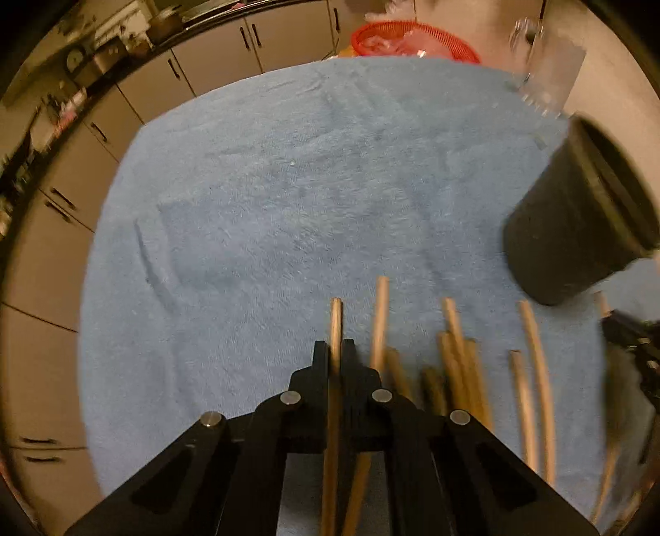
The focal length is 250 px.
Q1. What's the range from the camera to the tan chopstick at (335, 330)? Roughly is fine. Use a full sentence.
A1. The tan chopstick at (335, 330) sits 128 millimetres from the camera.

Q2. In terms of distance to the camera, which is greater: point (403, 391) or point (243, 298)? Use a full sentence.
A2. Between point (403, 391) and point (243, 298), the more distant from the lens is point (243, 298).

